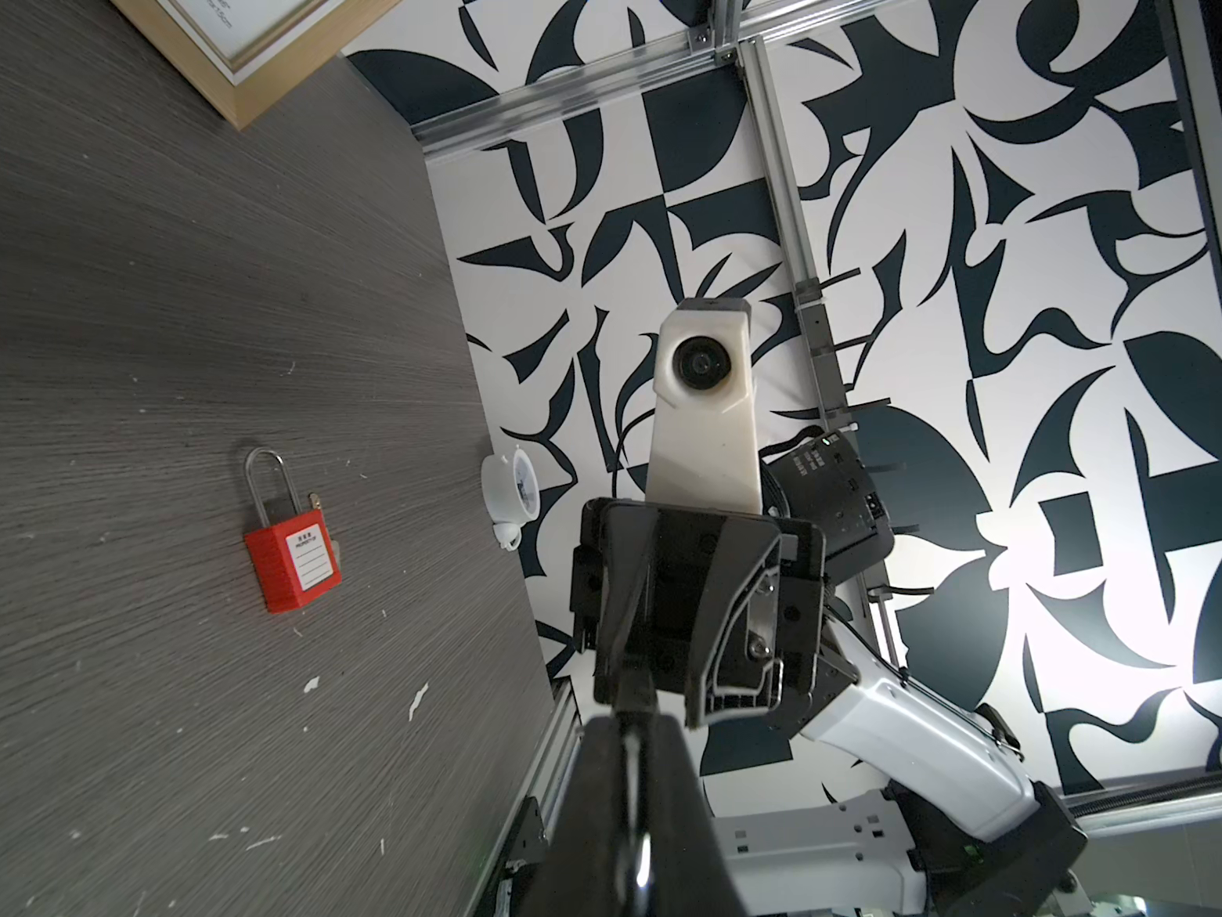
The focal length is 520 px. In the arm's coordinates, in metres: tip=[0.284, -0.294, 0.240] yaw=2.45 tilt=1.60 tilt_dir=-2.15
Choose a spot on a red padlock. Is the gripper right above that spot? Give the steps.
Red padlock: at (297, 569)
Going straight down, the gripper lands: left of the picture
Gap right in the picture: about 0.024 m
Gap up in the picture: about 0.189 m
Picture right, in the arm's axes = (cos(yaw), sin(yaw)) = (cos(2.45), sin(2.45)) = (-0.770, 0.638)
Picture up, in the arm's axes = (-sin(yaw), cos(yaw)) = (-0.638, -0.770)
Move = gap right * picture right + gap up * picture up = 0.024 * (-0.770, 0.638) + 0.189 * (-0.638, -0.770) = (-0.139, -0.130) m
Goal = tip + move = (0.284, -0.294) + (-0.139, -0.130) = (0.145, -0.424) m
Distance to move = sqrt((-0.139)^2 + (-0.130)^2) = 0.190 m
Lined up (within 0.02 m)? 0.190 >= 0.02, so no
